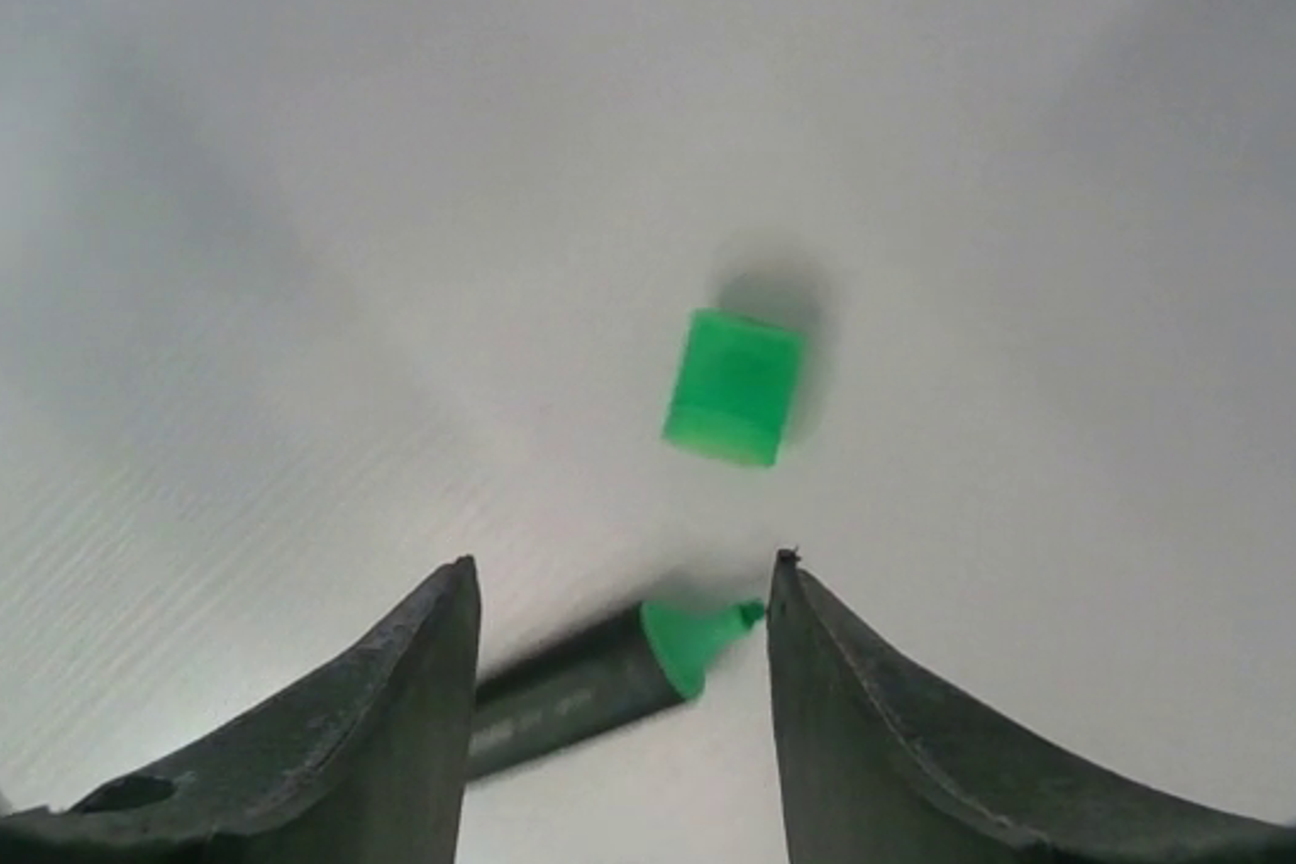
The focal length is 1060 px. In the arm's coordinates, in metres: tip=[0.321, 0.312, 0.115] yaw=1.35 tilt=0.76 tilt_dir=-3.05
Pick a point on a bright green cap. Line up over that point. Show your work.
Bright green cap: pixel (738, 377)
Where the gripper would land: (740, 469)
Error right in the picture ≈ 0.000 m
Error up in the picture ≈ 0.022 m
Picture right, in the arm's axes = (cos(yaw), sin(yaw)) = (cos(1.35), sin(1.35)) = (0.219, 0.976)
Picture up, in the arm's axes = (-sin(yaw), cos(yaw)) = (-0.976, 0.219)
Move = error right · picture right + error up · picture up = 0.000 · (0.219, 0.976) + 0.022 · (-0.976, 0.219) = (-0.021, 0.005) m
Target = tip + move = (0.321, 0.312) + (-0.021, 0.005) = (0.300, 0.317) m
Length of the move = √((-0.021)² + 0.005²) = 0.022 m
Lined up already (within 0.02 m)? 0.022 ≥ 0.02, so no
